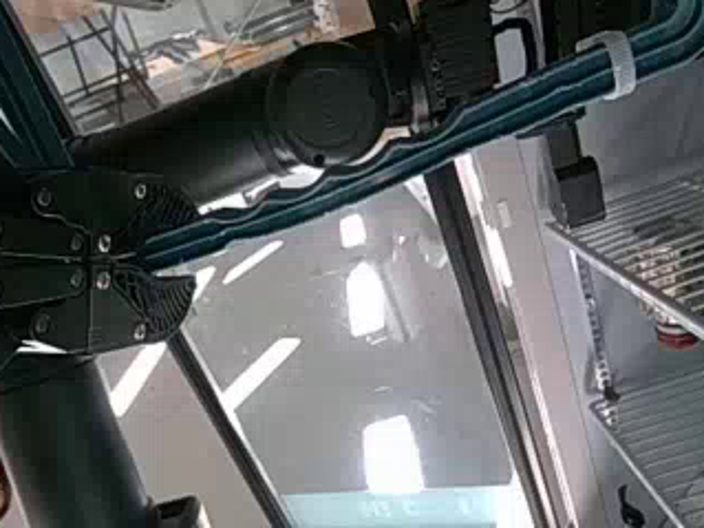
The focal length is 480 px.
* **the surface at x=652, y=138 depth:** 22 in
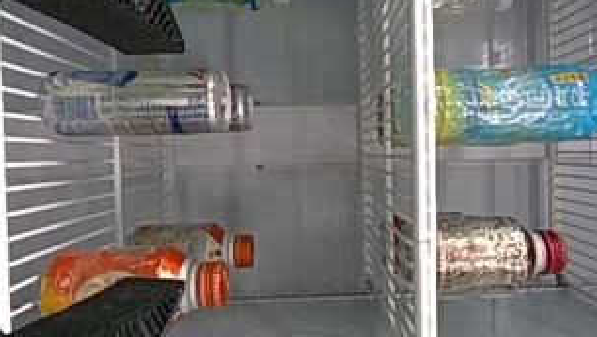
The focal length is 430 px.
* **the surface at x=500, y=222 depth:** 13 in
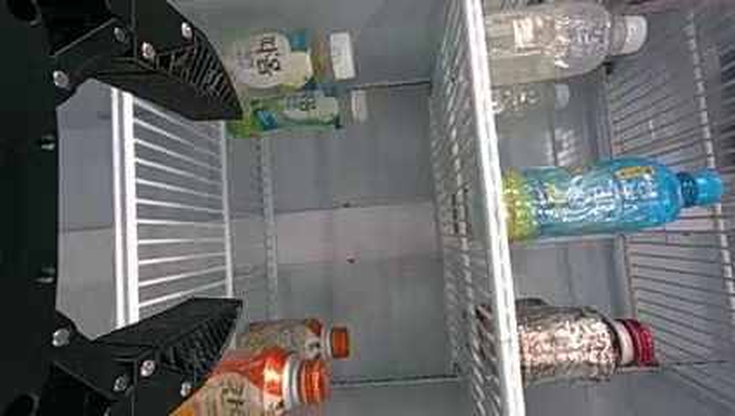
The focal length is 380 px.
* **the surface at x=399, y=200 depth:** 24 in
